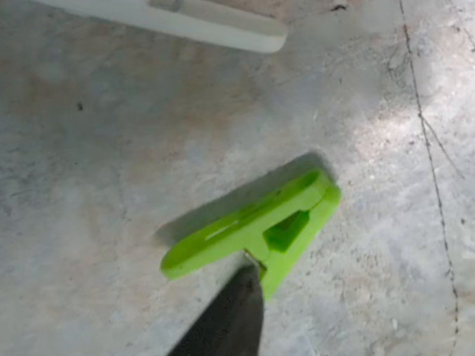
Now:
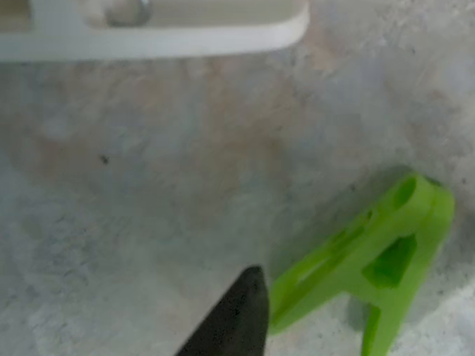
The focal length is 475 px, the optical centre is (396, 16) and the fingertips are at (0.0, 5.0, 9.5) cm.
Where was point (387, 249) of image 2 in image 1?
[286, 218]
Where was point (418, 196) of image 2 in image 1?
[317, 184]
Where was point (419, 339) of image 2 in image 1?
[280, 315]
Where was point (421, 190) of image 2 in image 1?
[321, 181]
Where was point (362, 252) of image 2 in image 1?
[266, 218]
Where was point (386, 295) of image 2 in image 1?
[275, 257]
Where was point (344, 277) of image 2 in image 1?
[244, 238]
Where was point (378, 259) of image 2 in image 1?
[277, 226]
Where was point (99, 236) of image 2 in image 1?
[43, 172]
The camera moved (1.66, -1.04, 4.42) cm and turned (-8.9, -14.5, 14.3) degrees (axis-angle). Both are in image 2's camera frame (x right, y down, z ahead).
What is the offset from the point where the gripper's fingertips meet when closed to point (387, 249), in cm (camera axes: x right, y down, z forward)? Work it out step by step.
Same point in image 1: (286, 218)
Lens distortion: small
With the camera's turn undone = (286, 218) rotated by (8.9, 14.5, -14.3) degrees = (450, 139)
Shift in y = 139 - 249 = -110 px
Pixels from centre = 139 - 16 = 123 px
Depth = (focal length * move down - pixels from centre * move ahead) / shift = (475 * (-1.04) - 123 * 4.42) / (-110) = (-494 - 543.66) / (-110) = -1037.66 / (-110) = 9.4 cm
Right of the camera ≈ -0.2 cm
Down from the camera ≈ 4.3 cm
From the fingertips = (right, down, depth) - fingertips = (-0.2, 4.3, 9.4) - (0.0, 5.0, 9.5) = (-0.2, -0.7, -0.1) cm
Would the fingertips close on that exact spot? yes
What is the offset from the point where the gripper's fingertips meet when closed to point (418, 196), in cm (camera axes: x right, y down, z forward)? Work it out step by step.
Same point in image 1: (317, 184)
Lens distortion: small
With the camera's turn undone = (317, 184) rotated by (8.9, 14.5, -14.3) degrees = (471, 104)
Shift in y = 104 - 196 = -92 px
Pixels from centre = 104 - 16 = 88 px
Depth = (focal length * move down - pixels from centre * move ahead) / shift = (475 * (-1.04) - 88 * 4.42) / (-92) = (-494 - 388.96) / (-92) = -882.96 / (-92) = 9.6 cm
Right of the camera ≈ 0.4 cm
Down from the camera ≈ 3.4 cm
From the fingertips = (right, down, depth) - fingertips = (0.4, 3.4, 9.6) - (0.0, 5.0, 9.5) = (0.4, -1.6, 0.1) cm
Would the fingertips close on that exact spot? maybe
